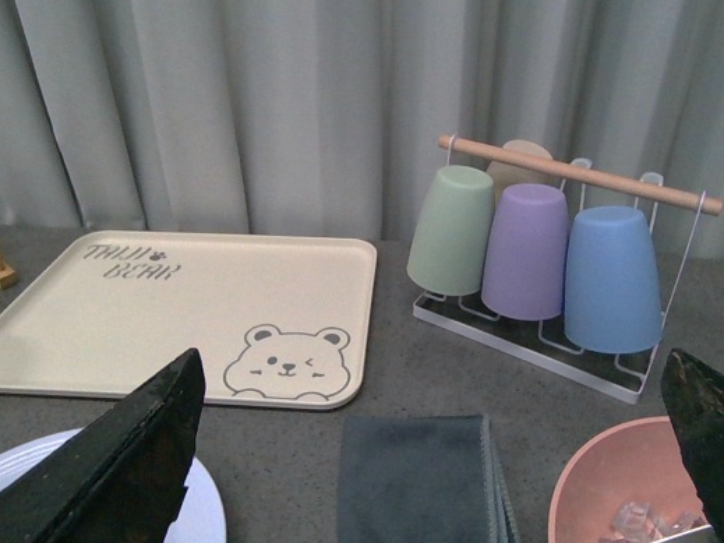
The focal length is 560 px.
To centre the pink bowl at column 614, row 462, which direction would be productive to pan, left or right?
right
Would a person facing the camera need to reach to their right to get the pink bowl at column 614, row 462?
no
